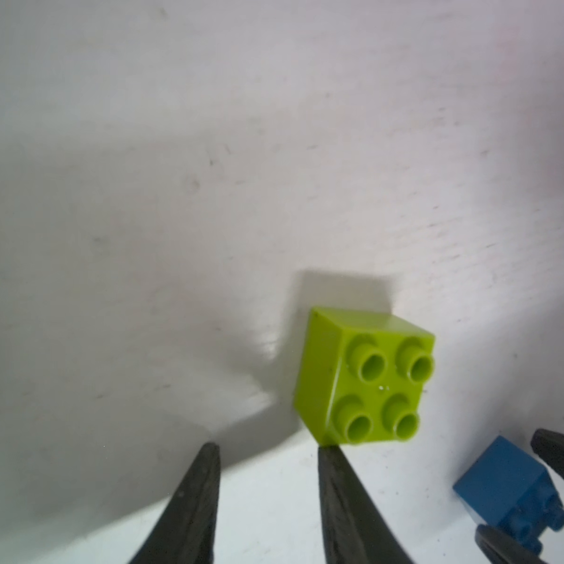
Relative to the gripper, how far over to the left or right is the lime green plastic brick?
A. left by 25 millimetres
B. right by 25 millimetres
B.

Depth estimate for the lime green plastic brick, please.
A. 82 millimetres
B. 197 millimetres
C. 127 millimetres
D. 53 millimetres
A.

